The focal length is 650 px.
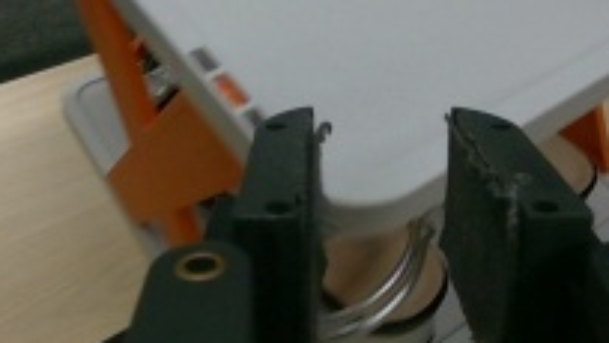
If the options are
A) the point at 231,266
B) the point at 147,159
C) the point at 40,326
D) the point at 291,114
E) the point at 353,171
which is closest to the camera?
the point at 231,266

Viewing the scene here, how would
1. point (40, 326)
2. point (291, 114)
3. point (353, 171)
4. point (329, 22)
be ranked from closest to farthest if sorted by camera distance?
point (291, 114)
point (353, 171)
point (329, 22)
point (40, 326)

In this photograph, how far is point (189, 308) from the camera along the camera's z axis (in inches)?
2.59

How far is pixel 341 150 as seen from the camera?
0.489ft

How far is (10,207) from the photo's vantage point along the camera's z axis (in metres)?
0.342

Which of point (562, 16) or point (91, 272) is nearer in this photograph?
point (562, 16)

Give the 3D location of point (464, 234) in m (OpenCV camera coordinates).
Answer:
(0.023, 0.009, 0.094)

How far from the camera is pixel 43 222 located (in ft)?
1.105

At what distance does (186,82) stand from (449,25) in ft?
0.253

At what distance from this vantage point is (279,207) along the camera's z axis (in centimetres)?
8.1

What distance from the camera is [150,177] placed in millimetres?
253

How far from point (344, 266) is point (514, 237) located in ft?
0.547

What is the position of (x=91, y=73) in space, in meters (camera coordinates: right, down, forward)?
(-0.134, -0.062, 0.409)

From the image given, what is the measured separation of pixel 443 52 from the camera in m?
0.177

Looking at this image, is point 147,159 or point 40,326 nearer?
point 147,159

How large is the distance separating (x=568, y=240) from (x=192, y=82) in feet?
0.373

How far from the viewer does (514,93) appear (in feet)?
0.542

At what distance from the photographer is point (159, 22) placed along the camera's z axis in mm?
174

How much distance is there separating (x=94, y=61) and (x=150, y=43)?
0.254 m

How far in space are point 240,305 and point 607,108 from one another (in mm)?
410

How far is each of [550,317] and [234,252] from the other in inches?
1.50

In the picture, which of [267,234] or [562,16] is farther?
[562,16]

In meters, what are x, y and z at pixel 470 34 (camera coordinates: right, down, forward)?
(0.048, -0.040, 0.183)
